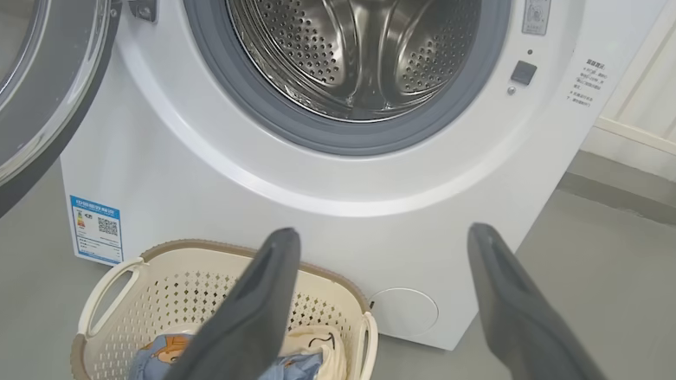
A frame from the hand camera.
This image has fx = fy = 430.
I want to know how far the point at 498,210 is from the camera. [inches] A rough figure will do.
I'd say 19 in.
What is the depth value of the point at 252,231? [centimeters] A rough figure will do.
Close to 56 cm.
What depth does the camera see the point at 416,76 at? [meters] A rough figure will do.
0.47 m from the camera.
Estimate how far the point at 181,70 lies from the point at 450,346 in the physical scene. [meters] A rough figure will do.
~0.51 m
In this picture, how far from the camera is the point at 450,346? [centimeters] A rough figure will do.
About 63 cm.
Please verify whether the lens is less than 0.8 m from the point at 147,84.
Yes
